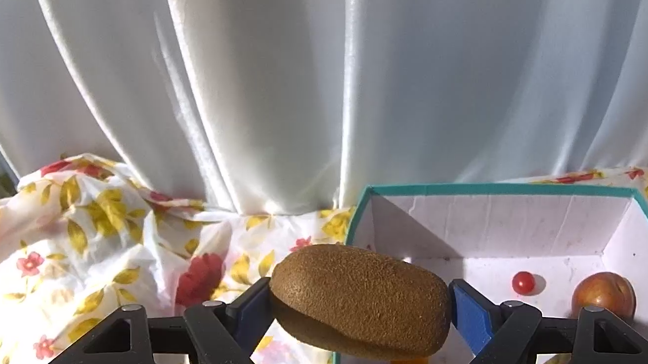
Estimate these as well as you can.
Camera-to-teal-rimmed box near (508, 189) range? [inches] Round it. approximately 13 in
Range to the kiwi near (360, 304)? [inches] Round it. approximately 5 in
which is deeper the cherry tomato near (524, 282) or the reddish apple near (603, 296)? the cherry tomato
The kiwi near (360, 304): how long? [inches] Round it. approximately 3 in
